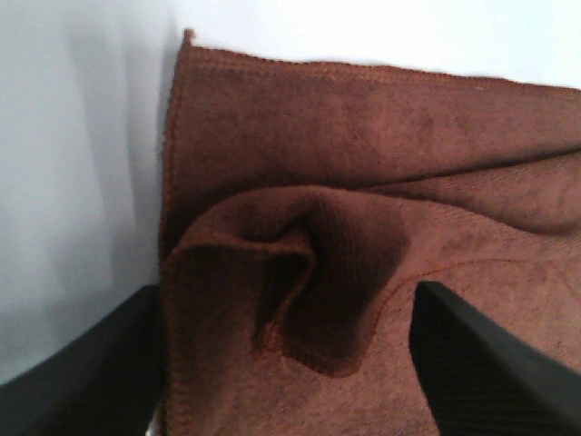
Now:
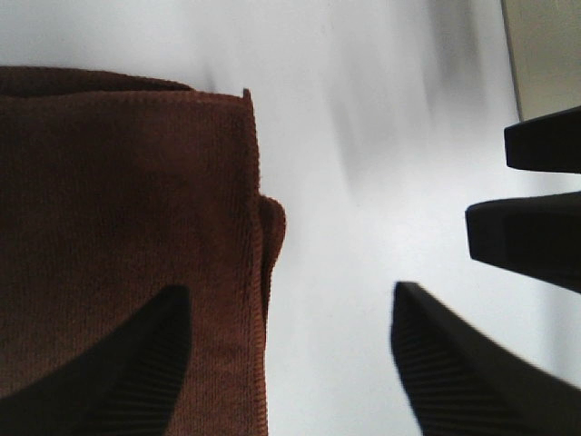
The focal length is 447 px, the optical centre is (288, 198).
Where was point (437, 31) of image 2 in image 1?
out of view
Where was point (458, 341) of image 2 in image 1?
on the gripper
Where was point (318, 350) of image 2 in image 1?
out of view
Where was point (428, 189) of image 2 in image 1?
out of view
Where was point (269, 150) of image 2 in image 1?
out of view
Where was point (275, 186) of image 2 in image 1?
out of view
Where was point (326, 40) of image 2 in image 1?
out of view
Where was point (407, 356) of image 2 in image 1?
on the gripper
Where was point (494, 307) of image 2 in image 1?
out of view
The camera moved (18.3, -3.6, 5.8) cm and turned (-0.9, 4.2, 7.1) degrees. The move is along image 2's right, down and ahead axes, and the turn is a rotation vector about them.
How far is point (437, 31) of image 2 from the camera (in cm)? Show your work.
In image 1: out of view, so can't triangulate
Estimated depth ≈ 29.2 cm
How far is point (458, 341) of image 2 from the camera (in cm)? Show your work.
In image 1: it moves with the camera, so can't triangulate
Estimated depth ≈ 8.7 cm
